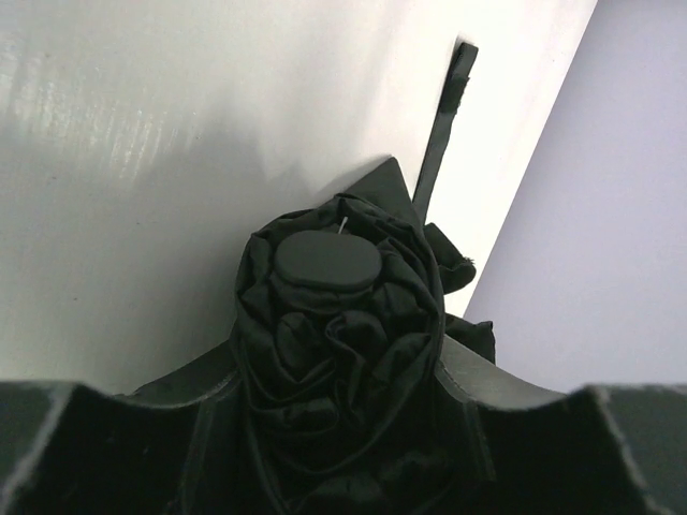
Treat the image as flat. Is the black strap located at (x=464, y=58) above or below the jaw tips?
The black strap located at (x=464, y=58) appears above the jaw tips in the image.
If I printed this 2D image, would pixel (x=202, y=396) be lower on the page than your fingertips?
Yes.
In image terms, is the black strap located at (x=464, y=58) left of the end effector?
no
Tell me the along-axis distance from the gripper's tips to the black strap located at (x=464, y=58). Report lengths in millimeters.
138 mm from the fingertips.
